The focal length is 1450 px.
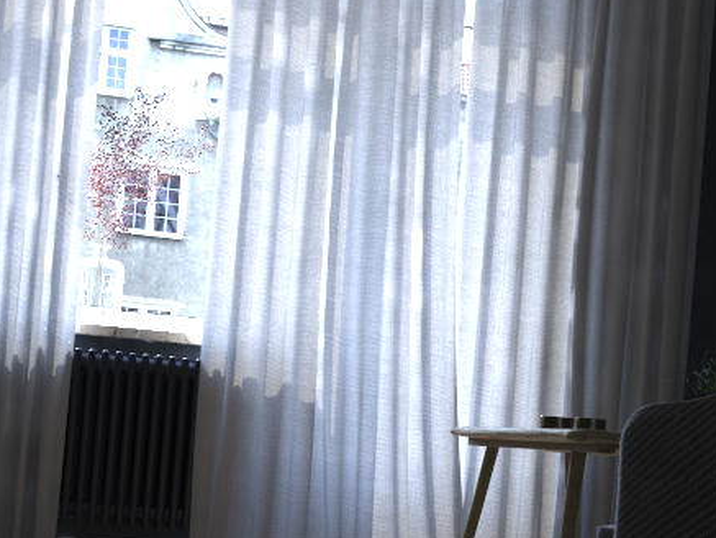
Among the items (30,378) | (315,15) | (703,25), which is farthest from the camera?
(703,25)

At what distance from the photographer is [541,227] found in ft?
17.5

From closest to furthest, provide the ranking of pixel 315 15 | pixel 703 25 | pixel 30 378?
pixel 30 378, pixel 315 15, pixel 703 25

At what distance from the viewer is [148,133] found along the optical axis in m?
5.05

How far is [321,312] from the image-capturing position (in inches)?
203

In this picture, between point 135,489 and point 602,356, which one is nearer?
point 135,489

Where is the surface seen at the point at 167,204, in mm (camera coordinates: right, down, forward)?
(-708, -238, 5453)

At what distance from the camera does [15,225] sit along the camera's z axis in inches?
193

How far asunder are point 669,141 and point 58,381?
2434 millimetres

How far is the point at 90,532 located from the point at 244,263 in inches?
43.0

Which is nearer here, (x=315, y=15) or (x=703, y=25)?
(x=315, y=15)

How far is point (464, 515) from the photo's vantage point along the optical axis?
5.15m

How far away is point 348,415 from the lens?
512 cm

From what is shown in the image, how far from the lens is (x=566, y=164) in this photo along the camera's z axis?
17.6ft

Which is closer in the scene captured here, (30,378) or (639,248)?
(30,378)

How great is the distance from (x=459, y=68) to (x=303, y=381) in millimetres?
1286

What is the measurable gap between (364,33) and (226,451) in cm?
157

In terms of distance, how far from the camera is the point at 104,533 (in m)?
5.07

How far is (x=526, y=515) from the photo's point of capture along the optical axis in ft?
17.2

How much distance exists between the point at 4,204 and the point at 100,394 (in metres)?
0.72

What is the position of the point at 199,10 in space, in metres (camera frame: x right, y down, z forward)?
(-0.60, -0.96, 5.55)

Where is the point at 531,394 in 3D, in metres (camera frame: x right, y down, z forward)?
(0.64, 0.46, 5.30)

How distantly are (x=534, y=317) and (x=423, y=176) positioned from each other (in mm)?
656
